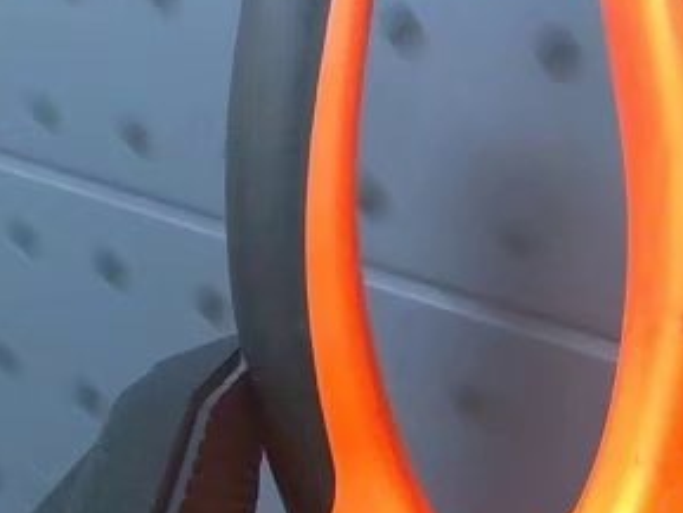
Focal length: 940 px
closer to camera (the spot at pixel x=62, y=131 vs the spot at pixel x=128, y=469) - The spot at pixel x=128, y=469
lens-to-spot at pixel x=22, y=169 distance - 17 centimetres
the spot at pixel x=620, y=34 camera distance - 8 centimetres
the spot at pixel x=644, y=483 vs the spot at pixel x=464, y=140 nearer camera - The spot at pixel x=644, y=483
lens-to-spot at pixel x=83, y=320 distance - 16 centimetres
